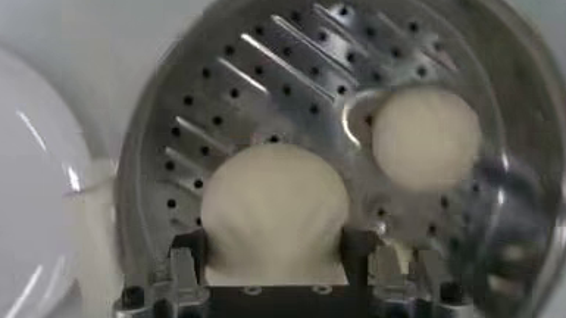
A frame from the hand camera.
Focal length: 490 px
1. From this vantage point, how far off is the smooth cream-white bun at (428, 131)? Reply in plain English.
The z-distance from the camera to the smooth cream-white bun at (428, 131) is 13.0 in.
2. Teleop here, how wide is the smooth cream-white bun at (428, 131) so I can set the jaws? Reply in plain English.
The width of the smooth cream-white bun at (428, 131) is 2.9 in.
